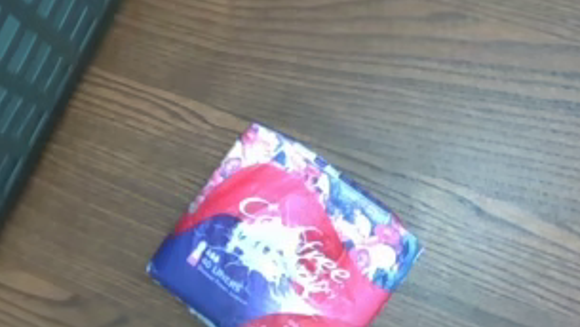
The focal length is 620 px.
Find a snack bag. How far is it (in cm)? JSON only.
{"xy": [284, 259], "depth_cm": 36.9}
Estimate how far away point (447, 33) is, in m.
0.437
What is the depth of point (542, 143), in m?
0.415
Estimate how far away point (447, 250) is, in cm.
41.4
